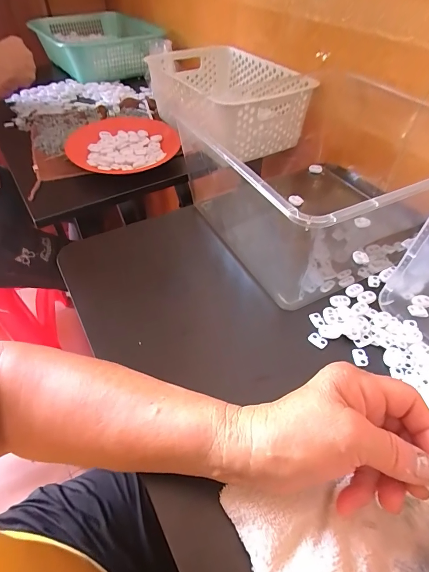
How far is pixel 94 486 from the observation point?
42.1 cm

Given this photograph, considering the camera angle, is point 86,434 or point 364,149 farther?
point 364,149

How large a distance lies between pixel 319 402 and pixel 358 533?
0.104 metres

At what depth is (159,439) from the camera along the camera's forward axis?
0.226 m

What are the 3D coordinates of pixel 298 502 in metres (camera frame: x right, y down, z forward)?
(0.059, 0.151, 0.237)

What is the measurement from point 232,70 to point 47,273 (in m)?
0.626

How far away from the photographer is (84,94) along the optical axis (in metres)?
0.819

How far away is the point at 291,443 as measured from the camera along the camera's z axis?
0.196 metres

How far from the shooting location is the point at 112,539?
0.377 m

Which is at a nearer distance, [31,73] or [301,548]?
[301,548]

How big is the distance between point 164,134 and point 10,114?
383 millimetres

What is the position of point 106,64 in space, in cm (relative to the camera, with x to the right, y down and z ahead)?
(-26.5, -54.3, 83.1)

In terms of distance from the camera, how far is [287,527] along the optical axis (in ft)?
0.745

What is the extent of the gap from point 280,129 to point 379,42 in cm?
18.6

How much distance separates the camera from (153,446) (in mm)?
228

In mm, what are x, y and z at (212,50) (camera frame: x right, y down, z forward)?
(-4, -507, 730)

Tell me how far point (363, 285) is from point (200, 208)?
254 millimetres

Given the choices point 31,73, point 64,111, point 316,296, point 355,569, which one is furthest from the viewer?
point 64,111

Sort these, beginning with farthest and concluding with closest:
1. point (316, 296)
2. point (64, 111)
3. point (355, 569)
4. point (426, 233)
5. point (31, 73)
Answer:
1. point (64, 111)
2. point (31, 73)
3. point (316, 296)
4. point (426, 233)
5. point (355, 569)

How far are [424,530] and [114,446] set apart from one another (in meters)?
0.219

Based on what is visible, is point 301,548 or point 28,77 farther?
point 28,77

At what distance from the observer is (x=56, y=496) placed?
0.405 m

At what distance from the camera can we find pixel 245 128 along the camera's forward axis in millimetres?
560
